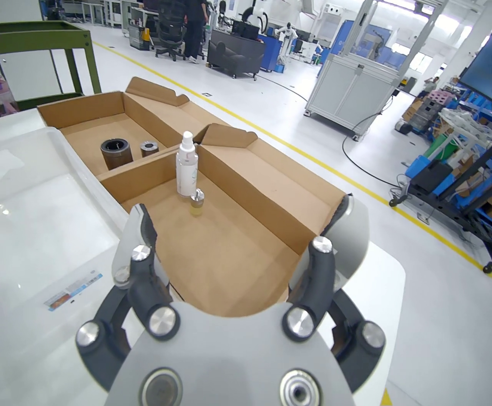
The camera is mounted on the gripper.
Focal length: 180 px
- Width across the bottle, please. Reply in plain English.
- Close to 4.0 cm.
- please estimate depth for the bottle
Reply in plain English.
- Approximately 34.1 cm.
